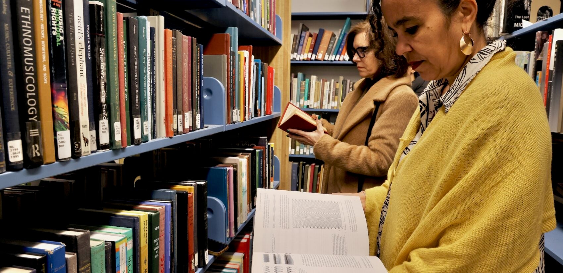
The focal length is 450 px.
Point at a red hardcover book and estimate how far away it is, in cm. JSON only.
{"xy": [122, 75], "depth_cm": 81.1}
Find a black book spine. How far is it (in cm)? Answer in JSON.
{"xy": [133, 80], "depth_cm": 84.5}
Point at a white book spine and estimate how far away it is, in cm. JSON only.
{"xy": [149, 82], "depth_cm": 90.0}
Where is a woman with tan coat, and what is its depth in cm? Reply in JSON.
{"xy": [357, 118], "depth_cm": 170.6}
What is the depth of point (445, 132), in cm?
82.3
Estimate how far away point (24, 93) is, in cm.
62.2
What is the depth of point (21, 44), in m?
0.616
